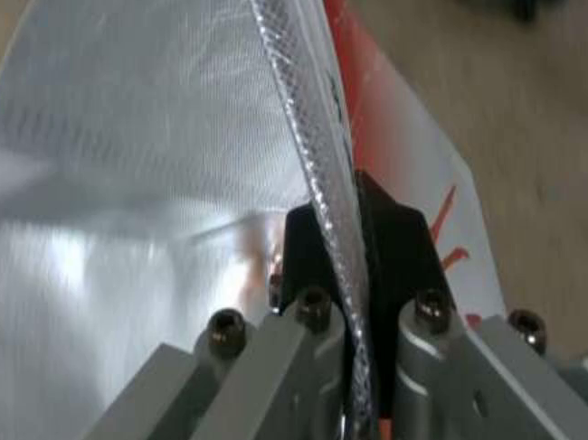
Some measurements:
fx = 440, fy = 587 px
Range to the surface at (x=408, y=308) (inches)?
3.7 inches
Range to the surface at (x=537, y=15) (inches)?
30.8 inches
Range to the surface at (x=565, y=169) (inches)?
25.3 inches
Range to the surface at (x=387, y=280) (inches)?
4.0 inches
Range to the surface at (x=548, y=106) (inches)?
27.4 inches
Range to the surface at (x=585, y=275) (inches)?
22.3 inches
